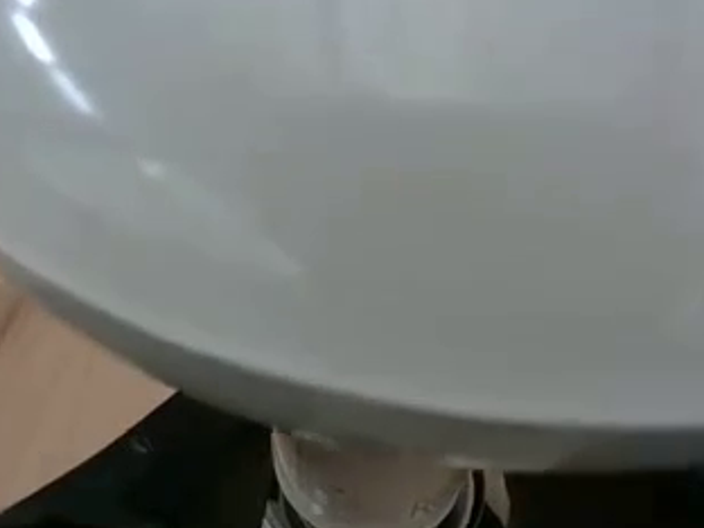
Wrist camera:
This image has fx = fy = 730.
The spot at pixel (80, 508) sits 5.9 cm from the camera.
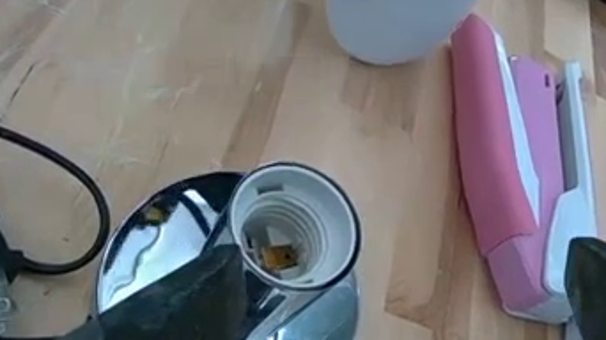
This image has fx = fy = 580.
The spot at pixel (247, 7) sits 30.8 cm from the camera.
